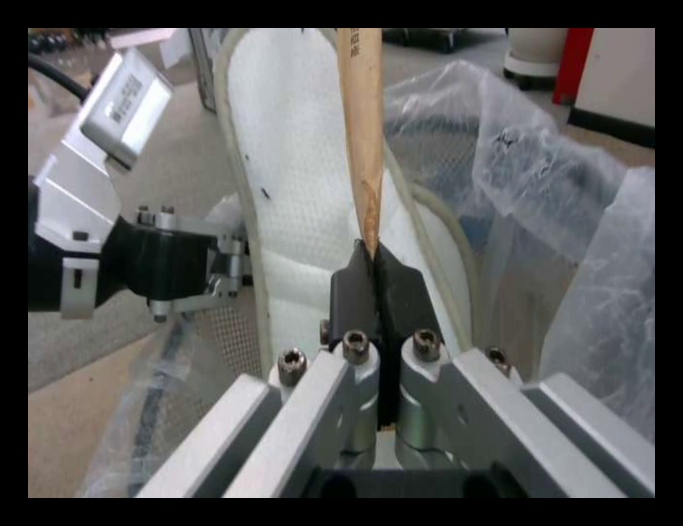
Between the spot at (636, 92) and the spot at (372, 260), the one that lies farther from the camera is the spot at (636, 92).
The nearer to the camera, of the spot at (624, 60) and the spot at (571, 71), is the spot at (624, 60).
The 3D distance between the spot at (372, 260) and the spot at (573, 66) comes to 159.0 cm.
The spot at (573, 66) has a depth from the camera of 127.1 cm.
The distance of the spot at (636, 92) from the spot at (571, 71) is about 30.2 cm.
